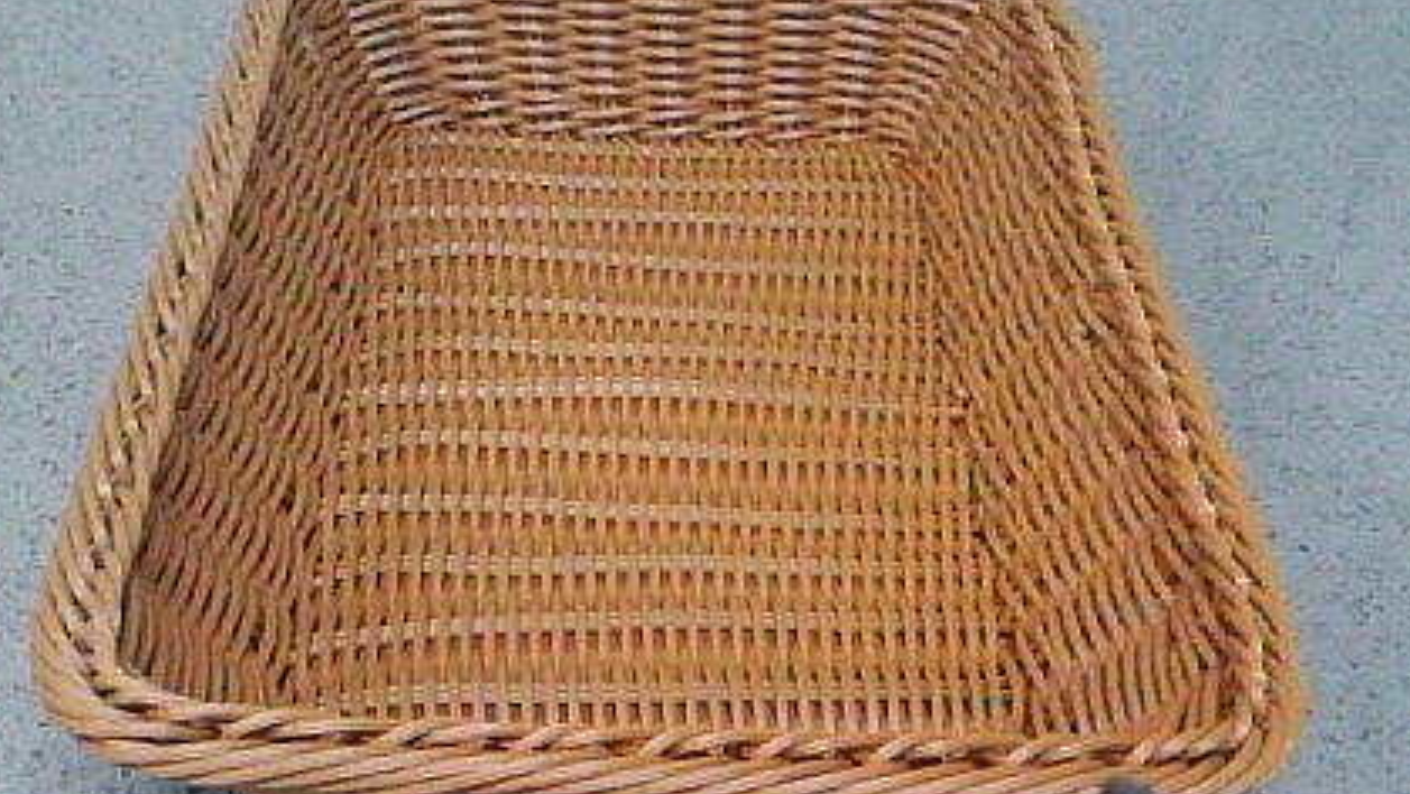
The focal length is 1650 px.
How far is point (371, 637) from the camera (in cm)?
38.4
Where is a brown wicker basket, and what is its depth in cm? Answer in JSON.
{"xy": [657, 412], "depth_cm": 44.9}
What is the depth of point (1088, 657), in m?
0.374
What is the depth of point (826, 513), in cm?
42.1
